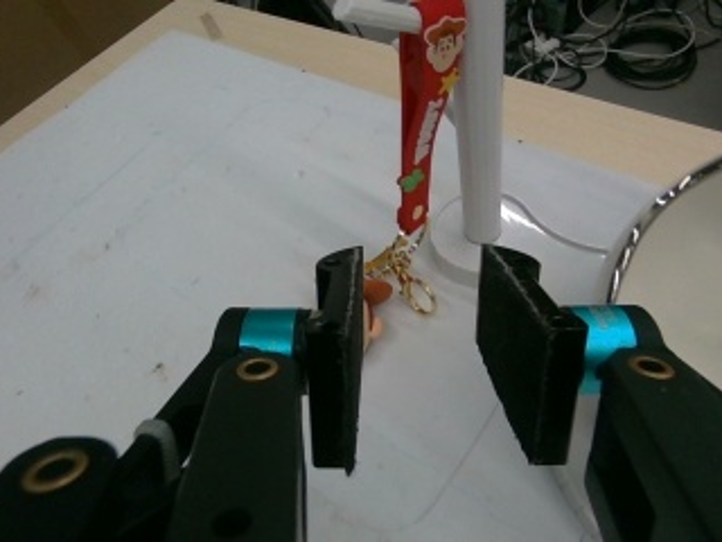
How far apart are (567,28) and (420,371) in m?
1.424

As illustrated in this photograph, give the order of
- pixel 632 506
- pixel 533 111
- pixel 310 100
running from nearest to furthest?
pixel 632 506
pixel 533 111
pixel 310 100

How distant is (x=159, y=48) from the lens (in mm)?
484

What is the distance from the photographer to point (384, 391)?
9.51 inches

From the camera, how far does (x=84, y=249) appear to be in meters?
0.347

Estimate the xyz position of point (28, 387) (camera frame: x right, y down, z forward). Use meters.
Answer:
(-0.195, 0.068, 0.290)

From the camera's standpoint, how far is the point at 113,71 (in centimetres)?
50.3

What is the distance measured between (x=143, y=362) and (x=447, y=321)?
0.570 ft

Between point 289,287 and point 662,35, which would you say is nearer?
point 289,287

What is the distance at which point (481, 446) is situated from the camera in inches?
8.57

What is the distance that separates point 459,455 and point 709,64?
55.90 inches

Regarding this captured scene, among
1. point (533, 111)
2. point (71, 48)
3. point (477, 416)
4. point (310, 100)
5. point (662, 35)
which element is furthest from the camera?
point (71, 48)

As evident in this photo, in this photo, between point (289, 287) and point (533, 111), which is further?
point (533, 111)

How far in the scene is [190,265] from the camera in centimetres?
31.6

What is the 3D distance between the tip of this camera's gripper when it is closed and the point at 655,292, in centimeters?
12.4

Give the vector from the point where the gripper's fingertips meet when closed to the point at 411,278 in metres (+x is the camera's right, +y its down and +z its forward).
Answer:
(0.017, -0.002, 0.156)

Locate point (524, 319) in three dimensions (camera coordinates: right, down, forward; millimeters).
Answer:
(28, 8, 83)

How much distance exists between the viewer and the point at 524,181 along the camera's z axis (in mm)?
295

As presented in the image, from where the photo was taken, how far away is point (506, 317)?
0.092m

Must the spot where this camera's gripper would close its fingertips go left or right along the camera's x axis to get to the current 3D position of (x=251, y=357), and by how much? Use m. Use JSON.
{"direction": "left", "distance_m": 0.027}

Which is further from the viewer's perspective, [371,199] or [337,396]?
[371,199]

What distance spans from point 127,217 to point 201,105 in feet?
0.403

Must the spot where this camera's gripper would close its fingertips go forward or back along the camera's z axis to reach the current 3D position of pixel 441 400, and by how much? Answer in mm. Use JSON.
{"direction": "forward", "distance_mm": 121}

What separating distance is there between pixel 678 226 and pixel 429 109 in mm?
100

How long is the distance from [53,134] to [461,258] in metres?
0.390

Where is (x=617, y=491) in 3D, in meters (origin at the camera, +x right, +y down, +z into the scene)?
(0.035, 0.030, 0.065)

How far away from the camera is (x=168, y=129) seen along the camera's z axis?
406mm
